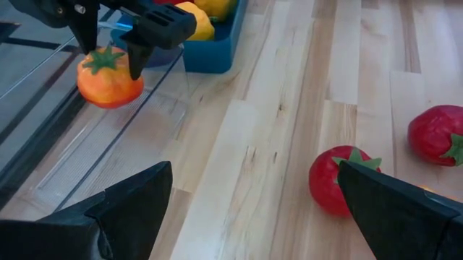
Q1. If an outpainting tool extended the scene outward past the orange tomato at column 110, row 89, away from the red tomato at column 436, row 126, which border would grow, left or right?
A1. Left.

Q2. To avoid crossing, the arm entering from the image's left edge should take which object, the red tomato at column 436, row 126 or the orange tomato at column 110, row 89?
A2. The orange tomato.

